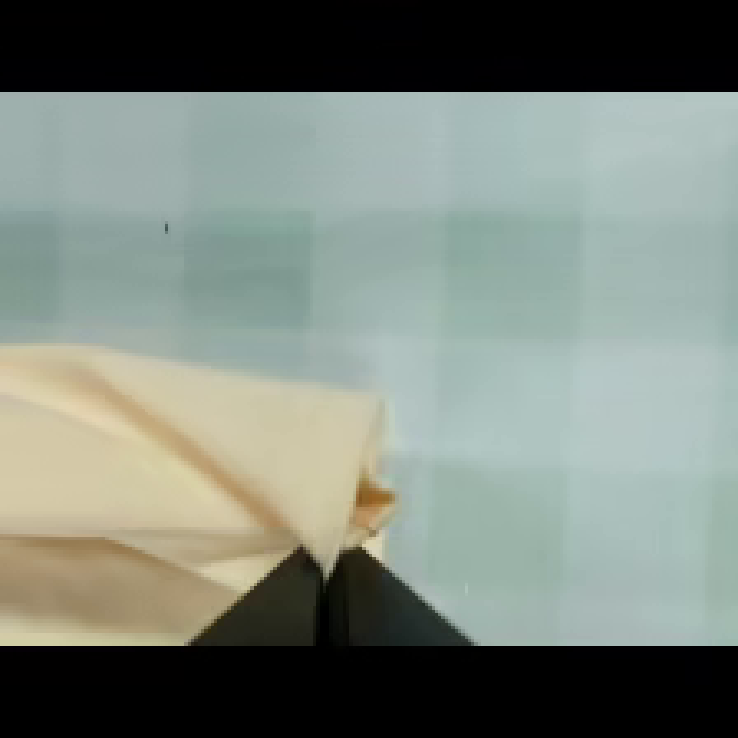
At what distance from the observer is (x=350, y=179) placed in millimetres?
226

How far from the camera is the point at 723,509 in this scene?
21.6 centimetres

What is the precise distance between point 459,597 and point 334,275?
10.4 centimetres

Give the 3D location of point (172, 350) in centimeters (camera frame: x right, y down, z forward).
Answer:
(-4.5, -1.8, 23.2)

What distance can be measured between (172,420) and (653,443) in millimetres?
141

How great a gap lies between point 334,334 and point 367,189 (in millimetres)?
44

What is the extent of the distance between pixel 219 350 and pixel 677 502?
14.1cm

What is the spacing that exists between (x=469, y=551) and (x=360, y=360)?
0.07 m

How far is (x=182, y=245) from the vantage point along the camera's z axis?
231 millimetres

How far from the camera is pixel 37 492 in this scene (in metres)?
0.23

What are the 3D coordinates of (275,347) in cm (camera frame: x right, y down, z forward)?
(-1.4, -1.9, 22.9)

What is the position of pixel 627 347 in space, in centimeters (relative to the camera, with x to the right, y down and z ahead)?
(8.9, -1.8, 21.8)

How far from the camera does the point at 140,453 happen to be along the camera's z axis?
228 mm

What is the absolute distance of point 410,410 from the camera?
22.5 centimetres

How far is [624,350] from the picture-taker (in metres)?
0.22

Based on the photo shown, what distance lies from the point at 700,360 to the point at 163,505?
16.2cm

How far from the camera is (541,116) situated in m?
0.22

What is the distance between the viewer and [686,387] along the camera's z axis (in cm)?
21.6
